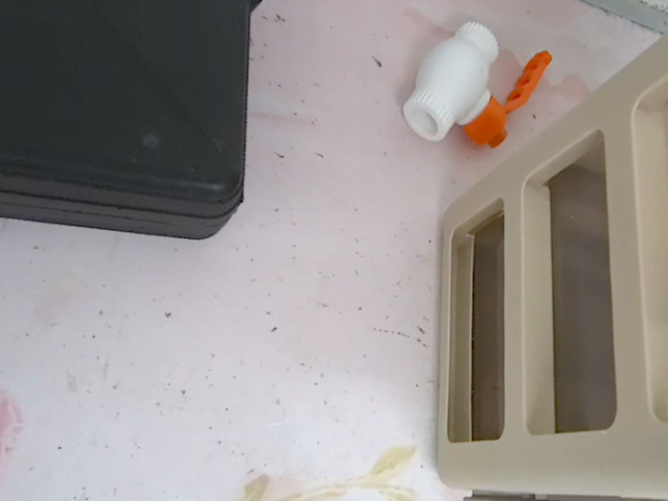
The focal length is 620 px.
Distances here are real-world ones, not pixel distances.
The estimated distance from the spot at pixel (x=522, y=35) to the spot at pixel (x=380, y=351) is 0.26 m.
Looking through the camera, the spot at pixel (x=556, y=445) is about 0.22 m away.
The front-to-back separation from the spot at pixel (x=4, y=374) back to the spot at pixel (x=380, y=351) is 0.05 m.
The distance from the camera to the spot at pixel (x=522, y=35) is 0.45 m.
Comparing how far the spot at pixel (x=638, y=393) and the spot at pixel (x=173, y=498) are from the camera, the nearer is the spot at pixel (x=638, y=393).
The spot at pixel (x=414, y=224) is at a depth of 0.38 m.
